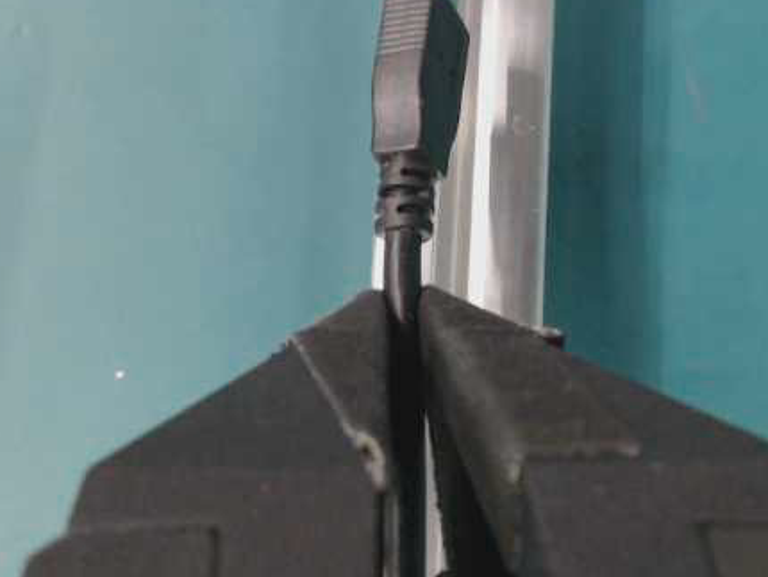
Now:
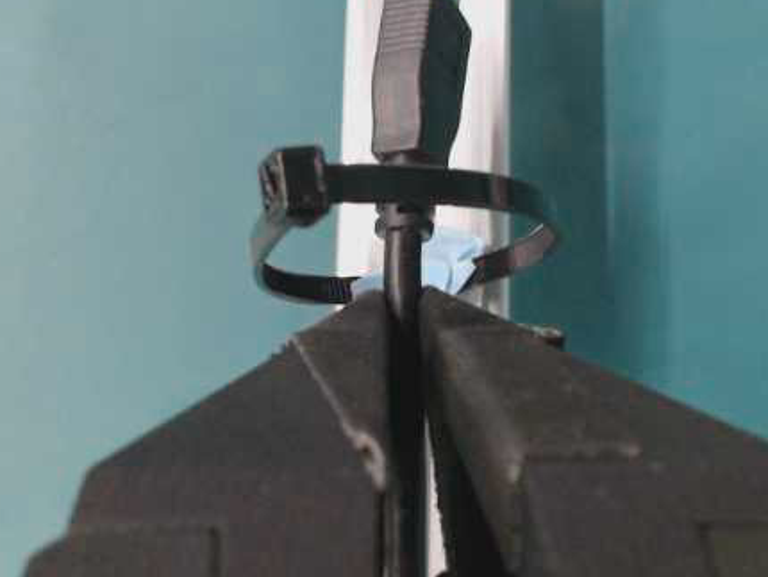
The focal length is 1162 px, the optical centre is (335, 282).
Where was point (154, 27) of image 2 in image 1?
out of view
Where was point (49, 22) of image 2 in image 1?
out of view
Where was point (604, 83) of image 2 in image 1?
out of view
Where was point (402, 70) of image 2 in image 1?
moved
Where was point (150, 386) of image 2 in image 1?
out of view
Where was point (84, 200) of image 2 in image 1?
out of view
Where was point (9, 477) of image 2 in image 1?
[93, 60]
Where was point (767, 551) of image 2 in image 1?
on the gripper
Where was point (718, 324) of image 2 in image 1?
out of view
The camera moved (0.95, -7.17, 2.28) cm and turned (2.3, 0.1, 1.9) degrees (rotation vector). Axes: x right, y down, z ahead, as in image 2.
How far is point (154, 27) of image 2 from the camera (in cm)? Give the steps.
Same point in image 1: out of view, so can't triangulate
Depth by eye ≈ 24.1 cm
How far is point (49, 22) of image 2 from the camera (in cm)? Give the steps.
Same point in image 1: out of view, so can't triangulate
Depth by eye ≈ 24.3 cm
